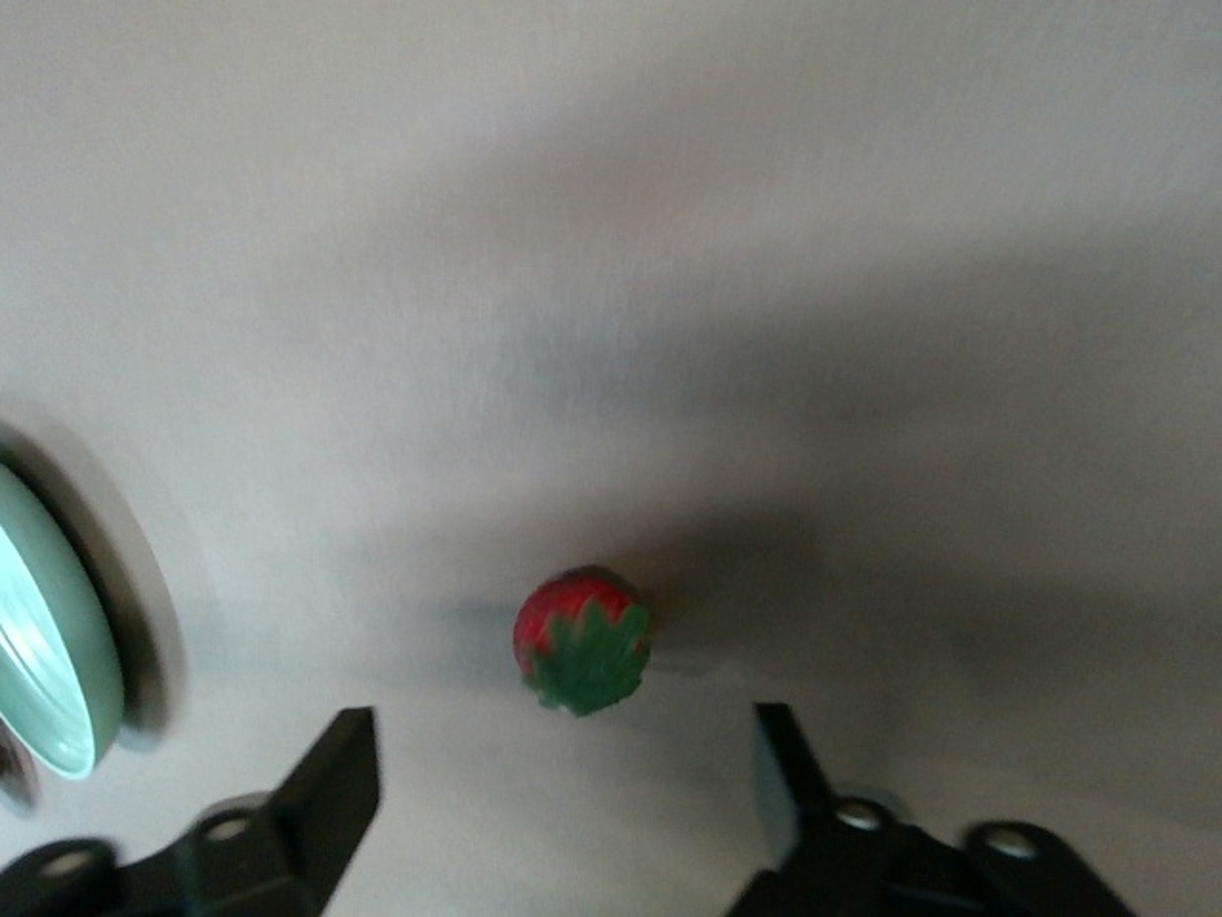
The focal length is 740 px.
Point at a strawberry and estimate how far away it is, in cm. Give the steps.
Pixel: (579, 631)
Endpoints: (519, 667), (648, 614)
Apparent size = √((648 - 519)² + (667 - 614)²) = 139 px
True size ≈ 3.3 cm
Distance from the camera = focal length · true size / apparent size = 740 · 3.3 / 139 = 17.6 cm
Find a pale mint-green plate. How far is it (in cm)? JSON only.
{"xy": [35, 696], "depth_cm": 40.2}
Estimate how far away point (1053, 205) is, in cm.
11.0
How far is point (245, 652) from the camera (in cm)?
29.6
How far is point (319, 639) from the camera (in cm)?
26.2
